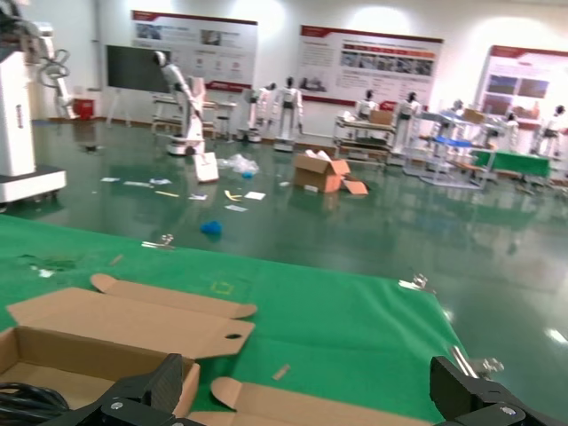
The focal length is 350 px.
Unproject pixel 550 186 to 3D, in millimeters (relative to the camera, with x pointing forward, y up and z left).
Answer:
(5696, 473, -4387)

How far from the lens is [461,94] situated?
585.7 cm

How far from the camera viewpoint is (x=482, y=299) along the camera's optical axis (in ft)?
7.52

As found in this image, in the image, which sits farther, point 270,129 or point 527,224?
point 270,129

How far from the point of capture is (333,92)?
20.402 ft

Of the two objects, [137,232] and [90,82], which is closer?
[137,232]

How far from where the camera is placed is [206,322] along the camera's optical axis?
0.54 metres

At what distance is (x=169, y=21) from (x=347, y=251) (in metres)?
5.57

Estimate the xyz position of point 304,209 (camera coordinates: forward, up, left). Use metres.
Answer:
(3.660, 0.057, -0.199)

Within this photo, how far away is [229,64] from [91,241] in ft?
20.25

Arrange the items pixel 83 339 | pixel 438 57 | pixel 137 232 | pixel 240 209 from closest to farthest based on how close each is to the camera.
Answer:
pixel 83 339, pixel 137 232, pixel 240 209, pixel 438 57

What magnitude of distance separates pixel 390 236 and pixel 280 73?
4192mm

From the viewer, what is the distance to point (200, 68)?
6.28 metres

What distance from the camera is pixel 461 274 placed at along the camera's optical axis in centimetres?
262.5

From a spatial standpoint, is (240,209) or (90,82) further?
(90,82)

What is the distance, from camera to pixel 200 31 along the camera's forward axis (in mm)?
6078

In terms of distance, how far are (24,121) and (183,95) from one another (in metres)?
2.75

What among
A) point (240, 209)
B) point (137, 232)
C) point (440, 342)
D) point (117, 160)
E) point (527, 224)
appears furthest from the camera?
point (117, 160)

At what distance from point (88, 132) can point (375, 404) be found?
671.9 centimetres

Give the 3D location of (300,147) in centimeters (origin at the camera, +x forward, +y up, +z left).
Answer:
(644.0, 124.9, -26.8)

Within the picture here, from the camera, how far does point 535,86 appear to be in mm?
5582

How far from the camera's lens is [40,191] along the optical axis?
2739 mm

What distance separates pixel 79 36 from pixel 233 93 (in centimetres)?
289.1
